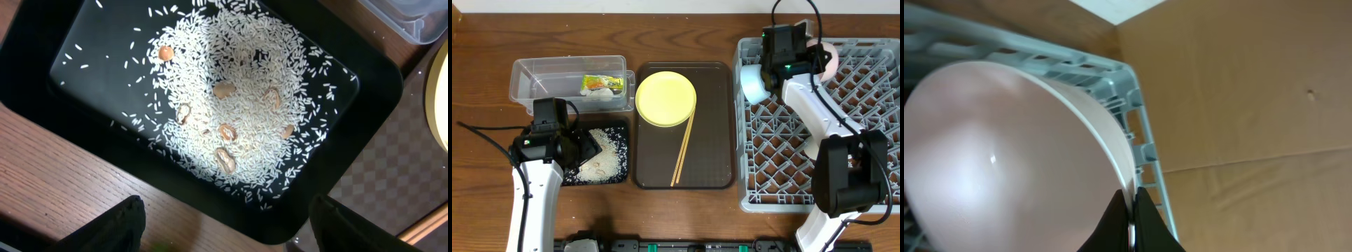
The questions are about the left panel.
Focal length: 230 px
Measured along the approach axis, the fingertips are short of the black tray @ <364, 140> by ten centimetres.
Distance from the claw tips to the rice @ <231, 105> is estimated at thirteen centimetres.
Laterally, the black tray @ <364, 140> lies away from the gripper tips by twelve centimetres right.
